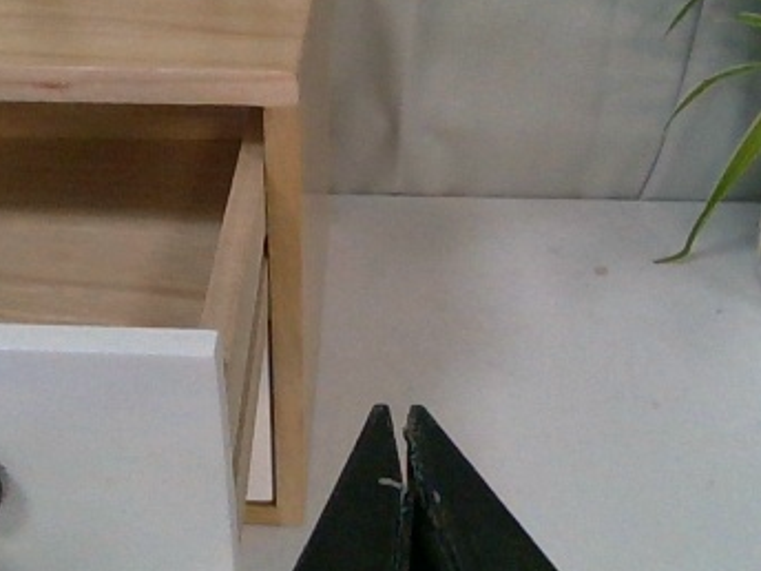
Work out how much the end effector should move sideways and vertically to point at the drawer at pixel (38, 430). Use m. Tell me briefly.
Jog 0.065 meters left and 0.063 meters down.
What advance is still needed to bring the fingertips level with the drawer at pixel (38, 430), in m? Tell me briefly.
I'd say 0.066 meters.
